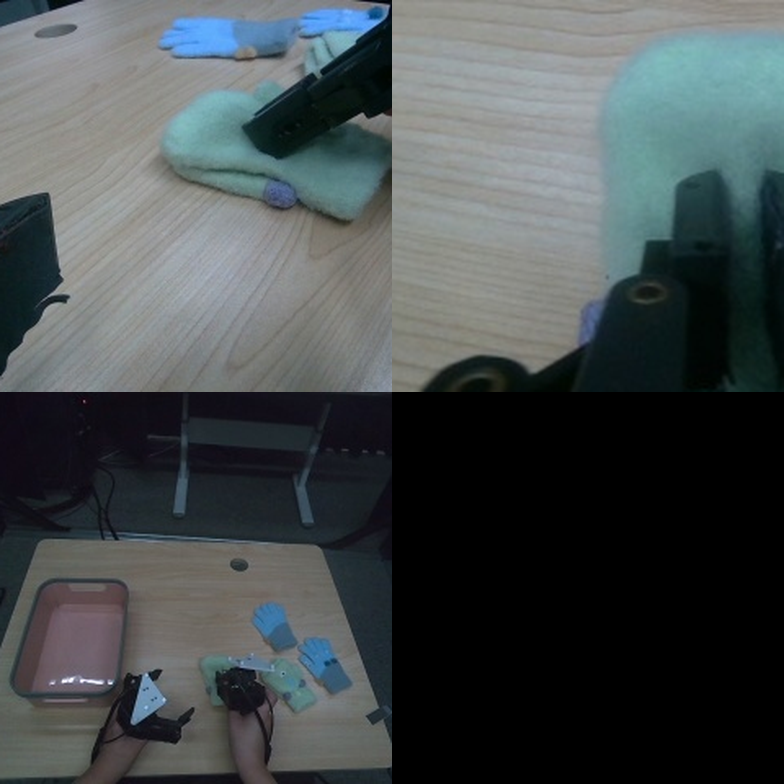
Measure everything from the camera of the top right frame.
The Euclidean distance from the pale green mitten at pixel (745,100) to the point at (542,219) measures 6.7 cm.
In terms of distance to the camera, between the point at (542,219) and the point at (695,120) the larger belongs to the point at (542,219).
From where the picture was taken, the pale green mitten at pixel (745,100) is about 8.9 cm away.
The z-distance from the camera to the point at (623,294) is 6.9 cm.
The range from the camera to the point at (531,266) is 13.2 cm.
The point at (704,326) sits 7.1 cm from the camera.
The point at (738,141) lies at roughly 9.0 cm from the camera.
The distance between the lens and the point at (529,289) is 12.9 cm.
